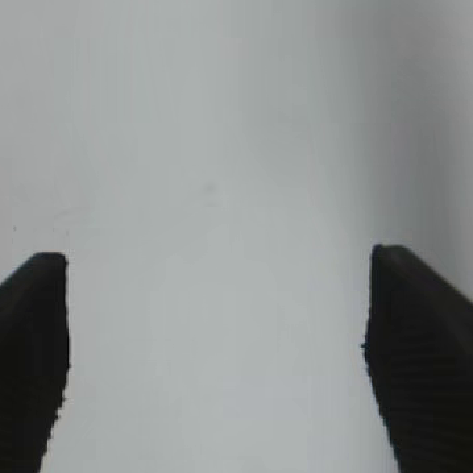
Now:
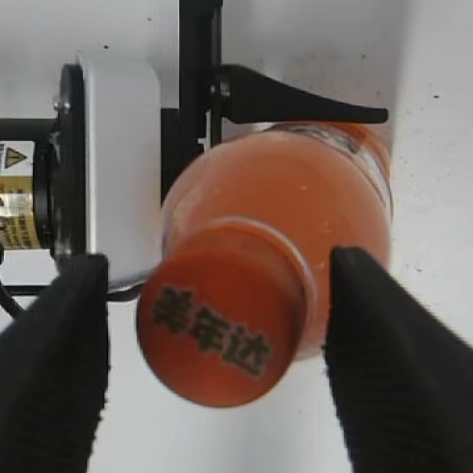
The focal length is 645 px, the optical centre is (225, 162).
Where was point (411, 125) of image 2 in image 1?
out of view
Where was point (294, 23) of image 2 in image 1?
out of view
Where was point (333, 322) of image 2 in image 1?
on the gripper
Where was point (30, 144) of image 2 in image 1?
out of view
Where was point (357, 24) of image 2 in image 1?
out of view
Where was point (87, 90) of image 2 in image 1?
out of view
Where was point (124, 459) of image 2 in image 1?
out of view
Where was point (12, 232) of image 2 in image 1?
out of view
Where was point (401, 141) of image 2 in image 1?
out of view
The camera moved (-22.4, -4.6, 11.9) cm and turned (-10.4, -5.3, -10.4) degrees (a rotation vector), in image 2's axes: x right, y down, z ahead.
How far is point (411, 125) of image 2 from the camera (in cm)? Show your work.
In image 1: out of view, so can't triangulate
Estimated depth: about 32.5 cm
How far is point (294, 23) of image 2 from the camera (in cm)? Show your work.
In image 1: out of view, so can't triangulate
Estimated depth: about 33.4 cm
